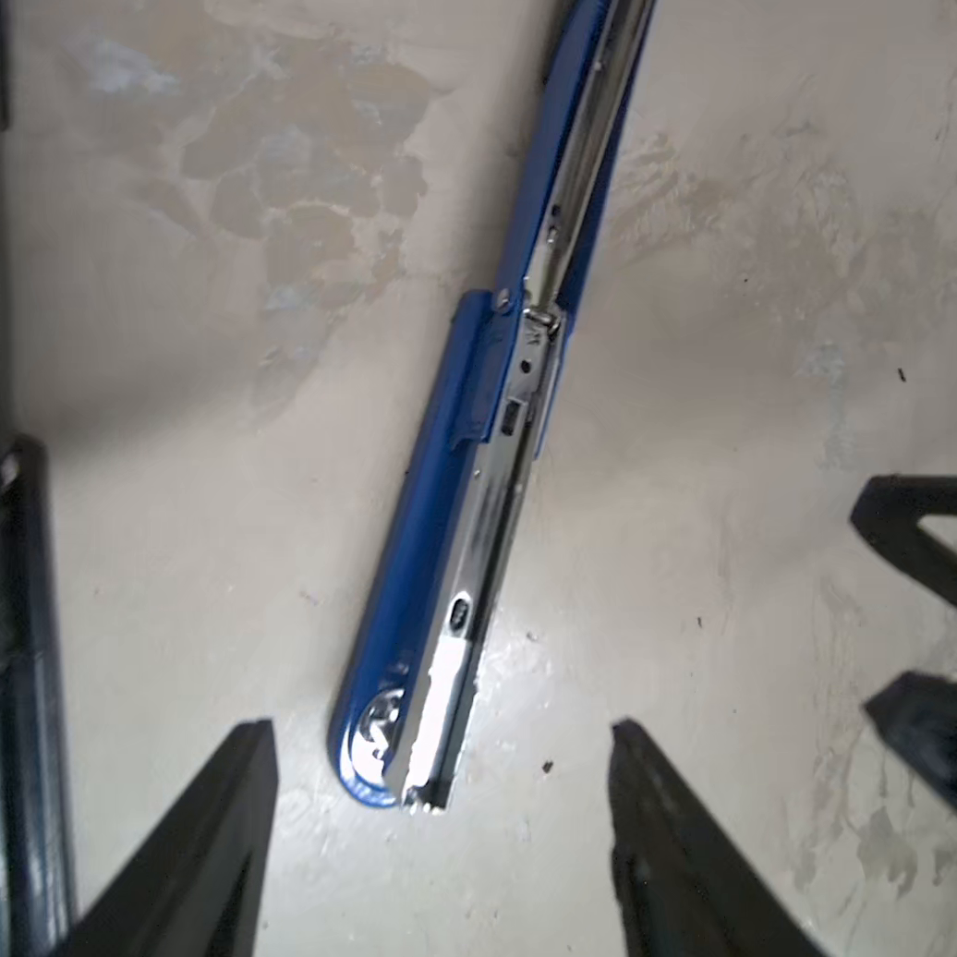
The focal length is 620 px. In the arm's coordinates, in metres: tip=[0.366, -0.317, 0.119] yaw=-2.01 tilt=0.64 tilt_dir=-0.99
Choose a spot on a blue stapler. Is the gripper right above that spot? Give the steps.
Blue stapler: pixel (508, 367)
Going straight down, the gripper lands at: (307, 607)
Offset right in the image ≈ 0.053 m
Offset up in the image ≈ 0.067 m
Image right, in the arm's axes = (cos(yaw), sin(yaw)) = (cos(-2.01), sin(-2.01)) = (-0.425, -0.905)
Image up, in the arm's axes = (-sin(yaw), cos(yaw)) = (0.905, -0.425)
Move = offset right × image right + offset up × image up = 0.053 × (-0.425, -0.905) + 0.067 × (0.905, -0.425) = (0.038, -0.076) m
New position = tip + move = (0.366, -0.317) + (0.038, -0.076) = (0.404, -0.393) m
Length of the move = √(0.038² + (-0.076)²) = 0.085 m
Lined up (within 0.02 m)? 0.085 ≥ 0.02, so no
